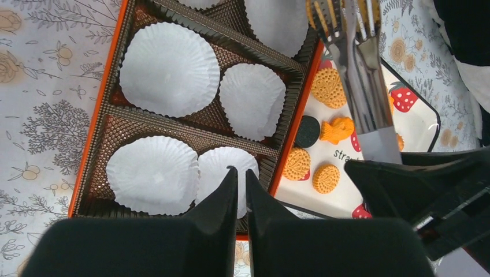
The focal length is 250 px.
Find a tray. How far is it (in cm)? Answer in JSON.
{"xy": [417, 121], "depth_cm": 47.8}
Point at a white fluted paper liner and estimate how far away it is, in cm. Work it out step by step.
Position in the image: (152, 169)
Edges: (107, 175), (198, 175)
Span in the image = 198 - 107 = 91 px
Physical span: about 9.4 cm
Depth = focal length * physical span / span in the image = 250 * 9.4 / 91 = 25.8 cm
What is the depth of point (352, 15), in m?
0.200
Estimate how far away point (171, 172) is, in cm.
28.8
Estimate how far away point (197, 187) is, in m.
0.287
